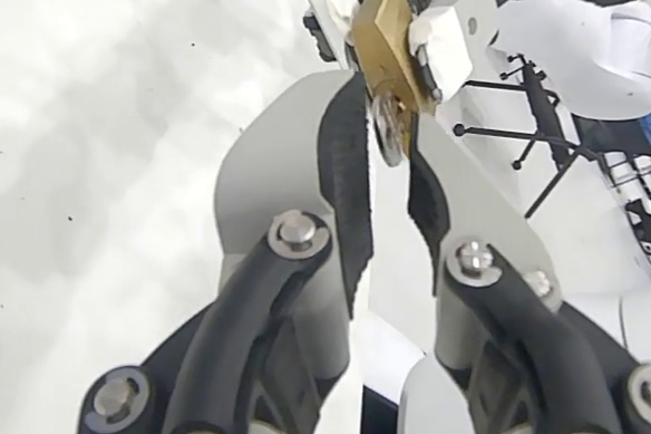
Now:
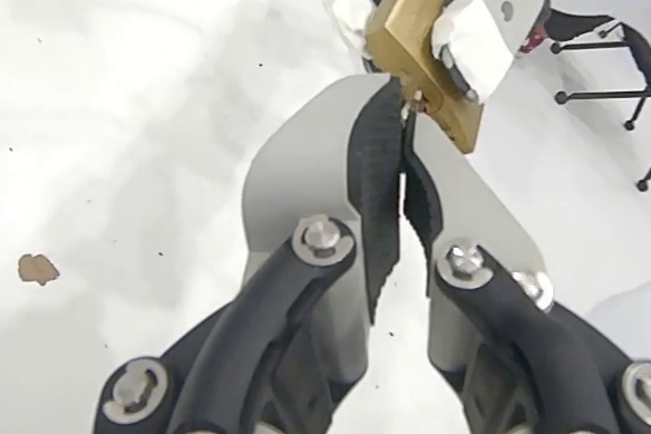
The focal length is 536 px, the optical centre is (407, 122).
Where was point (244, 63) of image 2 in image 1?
[176, 39]
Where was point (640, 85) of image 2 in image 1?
[531, 128]
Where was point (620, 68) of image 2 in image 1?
[515, 110]
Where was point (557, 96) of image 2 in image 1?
[456, 128]
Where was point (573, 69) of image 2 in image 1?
[473, 105]
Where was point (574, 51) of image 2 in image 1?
[477, 88]
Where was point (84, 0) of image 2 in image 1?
out of view
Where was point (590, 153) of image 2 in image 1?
hidden
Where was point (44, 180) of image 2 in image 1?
out of view
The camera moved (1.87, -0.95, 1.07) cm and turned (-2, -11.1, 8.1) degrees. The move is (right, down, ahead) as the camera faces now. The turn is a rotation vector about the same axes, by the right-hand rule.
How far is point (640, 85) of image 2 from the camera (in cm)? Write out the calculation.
Same point in image 1: (531, 128)
Lens distortion: small
With the camera's turn undone = (531, 128) rotated by (2, 11.1, -8.1) degrees = (645, 83)
Shift in x = 645 - 640 = 5 px, too small to triangulate
Depth by eye: about 355.2 cm
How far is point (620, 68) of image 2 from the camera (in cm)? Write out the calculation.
Same point in image 1: (515, 110)
Lens distortion: small
With the camera's turn undone = (515, 110) rotated by (2, 11.1, -8.1) degrees = (625, 66)
Shift in x = 625 - 620 = 5 px, too small to triangulate
Depth by eye: about 352.0 cm
